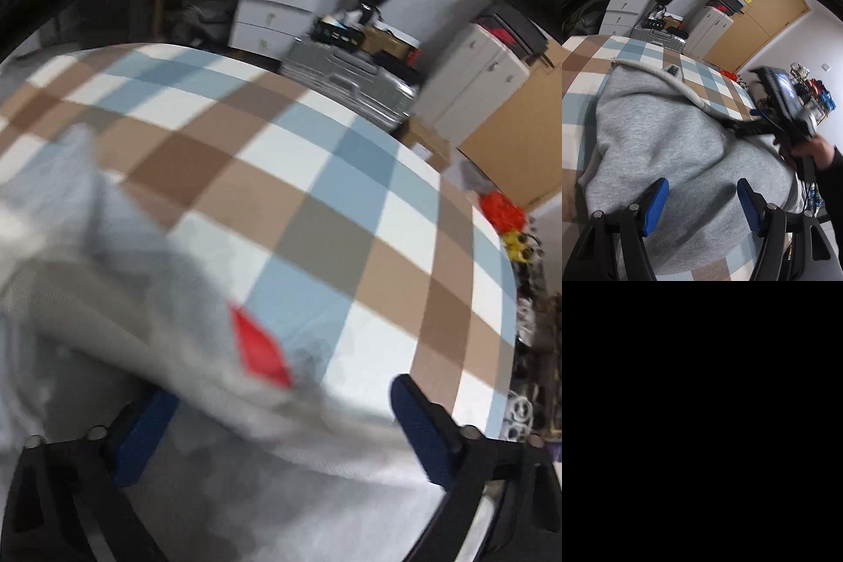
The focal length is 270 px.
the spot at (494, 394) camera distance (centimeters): 18.3
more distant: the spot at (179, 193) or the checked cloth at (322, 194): checked cloth at (322, 194)
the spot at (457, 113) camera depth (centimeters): 73.3
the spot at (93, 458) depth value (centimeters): 4.7
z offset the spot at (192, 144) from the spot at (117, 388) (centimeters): 8.6
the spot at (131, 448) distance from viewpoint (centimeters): 6.1
